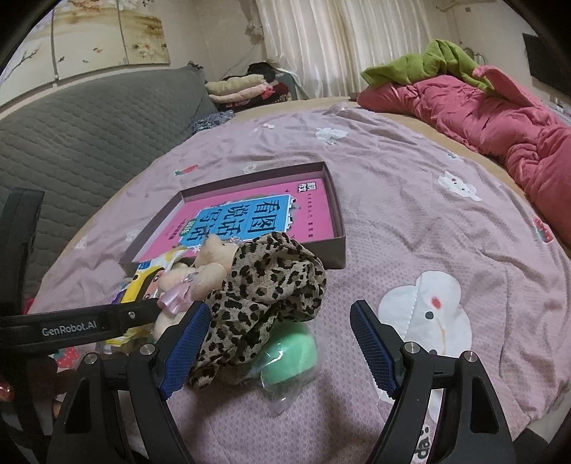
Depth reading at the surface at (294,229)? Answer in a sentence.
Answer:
It's roughly 27.3 cm from the lens.
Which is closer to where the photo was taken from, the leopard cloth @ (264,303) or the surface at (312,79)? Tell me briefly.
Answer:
Looks like the leopard cloth @ (264,303).
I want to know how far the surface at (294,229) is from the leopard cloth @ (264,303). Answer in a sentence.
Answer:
That's roughly 16.7 cm.
